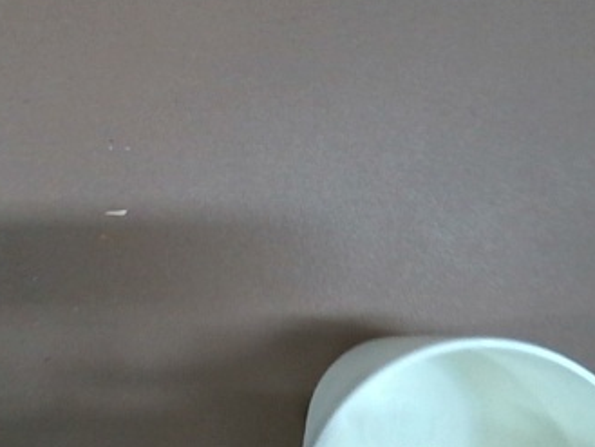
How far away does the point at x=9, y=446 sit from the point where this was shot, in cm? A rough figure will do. 21 centimetres
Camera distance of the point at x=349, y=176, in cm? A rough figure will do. 22 centimetres
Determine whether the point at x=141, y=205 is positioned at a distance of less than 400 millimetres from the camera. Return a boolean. true
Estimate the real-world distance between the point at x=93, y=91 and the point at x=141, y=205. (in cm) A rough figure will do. 4 centimetres
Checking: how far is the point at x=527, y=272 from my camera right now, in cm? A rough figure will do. 23 centimetres
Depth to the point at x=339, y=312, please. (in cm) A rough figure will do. 22 centimetres
